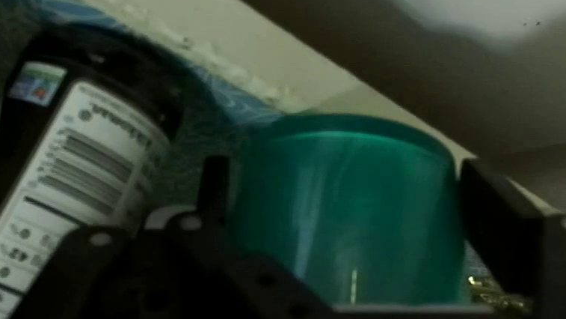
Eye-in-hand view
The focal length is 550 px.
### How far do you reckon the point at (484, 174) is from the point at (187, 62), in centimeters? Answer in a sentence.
Measured in 3D, the distance from the point at (484, 174) to the point at (187, 62) is 8.5 centimetres.

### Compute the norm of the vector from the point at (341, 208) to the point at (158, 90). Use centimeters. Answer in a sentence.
The real-world distance between the point at (341, 208) and the point at (158, 90) is approximately 5.8 centimetres.

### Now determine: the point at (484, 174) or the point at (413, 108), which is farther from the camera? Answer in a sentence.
Comparing how far the point at (484, 174) and the point at (413, 108) are from the camera, the farther is the point at (413, 108).

